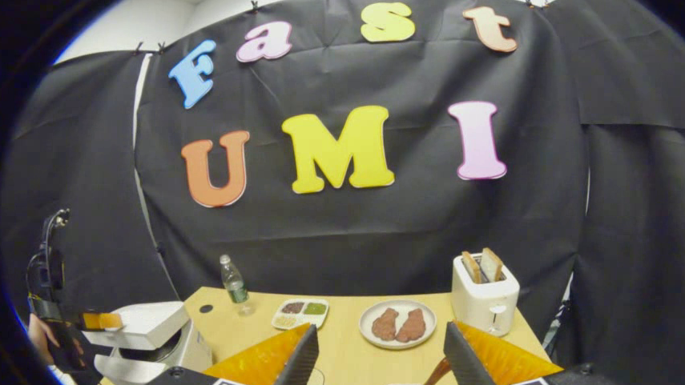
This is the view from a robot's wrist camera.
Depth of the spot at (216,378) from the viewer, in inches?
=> Around 2.4 in.
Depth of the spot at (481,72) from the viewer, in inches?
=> Around 29.4 in.
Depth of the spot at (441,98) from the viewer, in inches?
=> Around 30.9 in.
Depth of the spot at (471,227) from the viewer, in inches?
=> Around 31.3 in.
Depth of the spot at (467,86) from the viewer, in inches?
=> Around 30.2 in.
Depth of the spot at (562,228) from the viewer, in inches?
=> Around 28.1 in.
